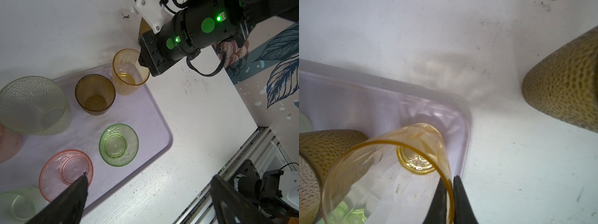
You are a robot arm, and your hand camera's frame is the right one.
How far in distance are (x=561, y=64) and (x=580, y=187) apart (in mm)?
179

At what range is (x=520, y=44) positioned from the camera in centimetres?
15.3

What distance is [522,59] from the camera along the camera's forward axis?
0.507ft

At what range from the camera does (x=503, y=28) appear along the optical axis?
0.15m

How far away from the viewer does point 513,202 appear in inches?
6.94

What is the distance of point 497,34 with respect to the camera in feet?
0.50

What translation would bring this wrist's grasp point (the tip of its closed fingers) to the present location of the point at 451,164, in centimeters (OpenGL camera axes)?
(0.4, -1.7, -7.5)

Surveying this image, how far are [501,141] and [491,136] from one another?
1.5cm

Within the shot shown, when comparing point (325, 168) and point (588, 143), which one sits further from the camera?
point (588, 143)

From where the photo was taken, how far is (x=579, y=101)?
7.8 centimetres

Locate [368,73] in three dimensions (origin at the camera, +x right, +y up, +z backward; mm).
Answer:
(-101, 46, -161)

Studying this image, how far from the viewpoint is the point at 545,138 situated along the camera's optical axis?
16.4cm

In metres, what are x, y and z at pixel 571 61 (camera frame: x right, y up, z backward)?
(0.082, 0.032, -0.083)

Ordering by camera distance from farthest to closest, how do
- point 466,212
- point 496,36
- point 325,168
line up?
point 496,36 → point 325,168 → point 466,212

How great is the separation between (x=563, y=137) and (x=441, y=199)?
0.592 feet

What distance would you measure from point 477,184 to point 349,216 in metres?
0.14

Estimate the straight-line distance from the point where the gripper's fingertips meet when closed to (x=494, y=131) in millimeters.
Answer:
96

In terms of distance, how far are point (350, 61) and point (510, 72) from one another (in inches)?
7.95

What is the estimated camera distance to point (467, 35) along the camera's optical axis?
0.503ft

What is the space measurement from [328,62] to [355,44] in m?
0.04

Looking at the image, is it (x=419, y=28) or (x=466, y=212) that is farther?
(x=419, y=28)

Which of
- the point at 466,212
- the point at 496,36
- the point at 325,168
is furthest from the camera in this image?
the point at 496,36

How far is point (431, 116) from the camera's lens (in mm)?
164

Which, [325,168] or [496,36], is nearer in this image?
[325,168]

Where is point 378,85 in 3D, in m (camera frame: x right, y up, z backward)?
(-0.089, 0.032, -0.161)

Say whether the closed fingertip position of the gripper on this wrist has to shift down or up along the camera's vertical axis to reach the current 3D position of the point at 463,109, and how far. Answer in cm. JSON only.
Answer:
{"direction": "up", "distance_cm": 5.2}

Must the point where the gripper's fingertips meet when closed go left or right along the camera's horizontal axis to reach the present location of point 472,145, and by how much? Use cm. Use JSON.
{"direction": "right", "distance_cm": 3.2}
